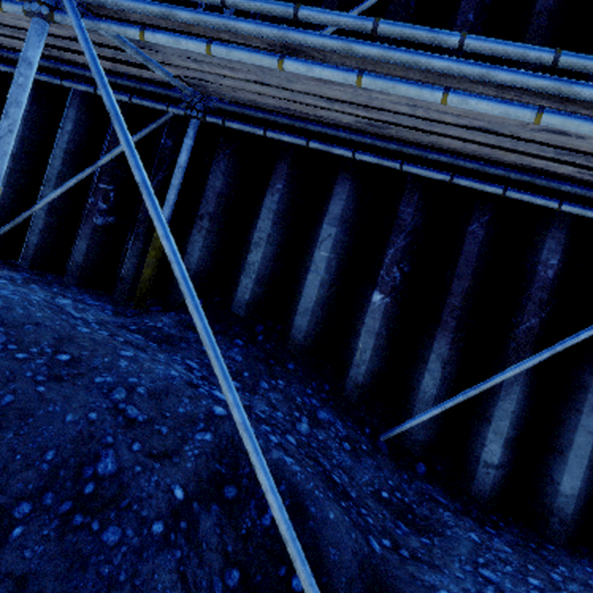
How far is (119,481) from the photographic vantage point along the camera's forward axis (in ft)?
7.46

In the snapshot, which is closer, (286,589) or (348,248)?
(286,589)

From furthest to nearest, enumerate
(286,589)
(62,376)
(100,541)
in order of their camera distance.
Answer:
(62,376), (286,589), (100,541)

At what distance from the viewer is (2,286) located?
12.0 ft

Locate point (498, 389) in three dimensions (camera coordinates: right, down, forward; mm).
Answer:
(1351, 601, 3348)

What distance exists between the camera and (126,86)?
4.20 metres

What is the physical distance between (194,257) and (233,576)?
7.76 ft

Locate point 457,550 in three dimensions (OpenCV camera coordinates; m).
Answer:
(0.88, 1.36, 2.83)

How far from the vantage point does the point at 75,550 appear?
2049 mm

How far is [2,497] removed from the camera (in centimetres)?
211

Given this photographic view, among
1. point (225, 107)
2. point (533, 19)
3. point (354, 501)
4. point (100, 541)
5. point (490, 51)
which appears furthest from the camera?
point (225, 107)

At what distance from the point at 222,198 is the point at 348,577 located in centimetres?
270

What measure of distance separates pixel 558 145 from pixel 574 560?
2463mm

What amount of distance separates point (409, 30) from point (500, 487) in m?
2.91

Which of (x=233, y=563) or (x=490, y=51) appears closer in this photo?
(x=490, y=51)

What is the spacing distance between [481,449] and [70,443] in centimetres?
247

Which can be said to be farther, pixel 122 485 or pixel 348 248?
pixel 348 248

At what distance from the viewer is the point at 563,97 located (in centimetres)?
185

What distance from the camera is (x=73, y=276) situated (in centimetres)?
436

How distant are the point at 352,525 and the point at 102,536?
1123mm

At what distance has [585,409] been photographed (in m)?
3.17

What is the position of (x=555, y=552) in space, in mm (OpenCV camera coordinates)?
(1584, 1536, 3132)

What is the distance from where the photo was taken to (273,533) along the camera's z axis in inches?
94.3
